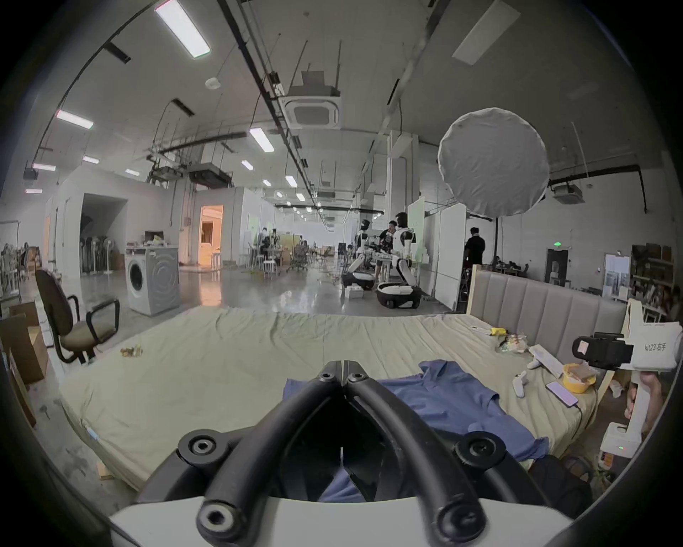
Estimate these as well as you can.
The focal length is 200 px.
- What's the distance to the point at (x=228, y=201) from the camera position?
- Relative to the camera, the point at (x=228, y=201) sits at a depth of 6303 mm.
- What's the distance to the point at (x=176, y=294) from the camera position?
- Relative to the camera, the point at (x=176, y=294) sits at a depth of 2121 mm.
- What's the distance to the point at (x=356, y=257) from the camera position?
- Relative to the camera, the point at (x=356, y=257) sits at a depth of 4700 mm.
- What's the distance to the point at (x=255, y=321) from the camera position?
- Relative to the camera, the point at (x=255, y=321) sits at a depth of 1026 mm.
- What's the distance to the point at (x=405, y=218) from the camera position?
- Relative to the camera, the point at (x=405, y=218) sits at a depth of 3166 mm.
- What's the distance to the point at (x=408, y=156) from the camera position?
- Relative to the camera, the point at (x=408, y=156) sits at a depth of 5710 mm.
